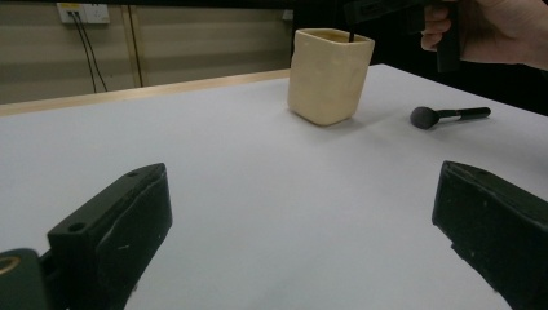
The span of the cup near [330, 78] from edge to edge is 96mm.
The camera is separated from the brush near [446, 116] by 411mm.
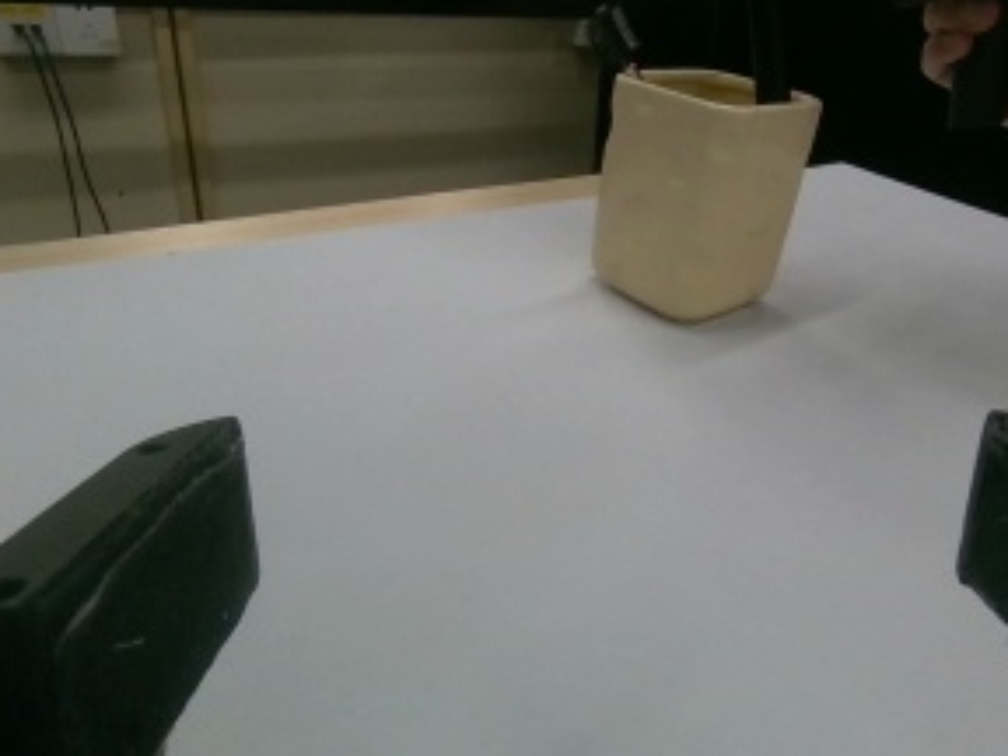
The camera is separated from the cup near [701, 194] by 348mm.
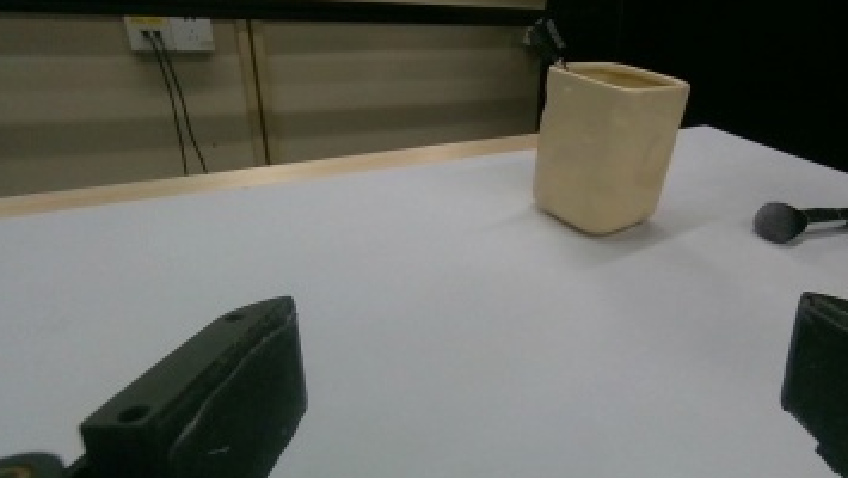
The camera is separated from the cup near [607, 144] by 346mm.
